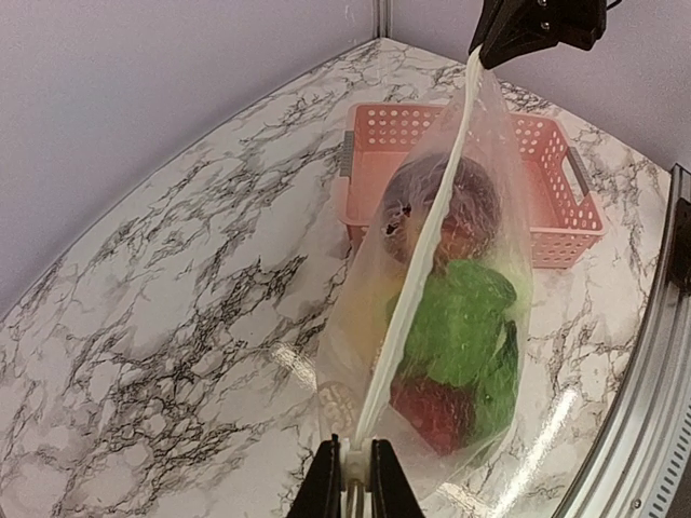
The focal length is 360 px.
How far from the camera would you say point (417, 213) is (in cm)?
19.2

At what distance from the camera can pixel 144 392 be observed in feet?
1.123

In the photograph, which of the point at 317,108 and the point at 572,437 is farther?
the point at 317,108

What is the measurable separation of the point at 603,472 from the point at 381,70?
0.734 metres

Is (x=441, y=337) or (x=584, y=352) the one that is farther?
(x=584, y=352)

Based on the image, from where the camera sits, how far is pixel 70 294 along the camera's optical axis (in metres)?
0.414

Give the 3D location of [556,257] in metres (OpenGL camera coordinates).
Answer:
(0.233, 0.010, -0.373)

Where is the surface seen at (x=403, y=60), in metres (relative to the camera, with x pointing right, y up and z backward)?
(0.106, 0.429, -0.675)

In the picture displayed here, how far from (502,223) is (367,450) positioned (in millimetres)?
160

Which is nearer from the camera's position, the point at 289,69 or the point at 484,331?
the point at 484,331

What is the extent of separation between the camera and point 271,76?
0.627 m

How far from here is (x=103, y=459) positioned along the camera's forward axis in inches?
11.78

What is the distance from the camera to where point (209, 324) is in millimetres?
384

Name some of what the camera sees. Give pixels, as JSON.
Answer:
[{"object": "zipper", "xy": [416, 291]}]

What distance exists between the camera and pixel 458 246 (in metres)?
0.183

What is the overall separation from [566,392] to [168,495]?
0.419m

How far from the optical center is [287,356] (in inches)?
14.23

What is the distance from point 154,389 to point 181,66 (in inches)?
18.84
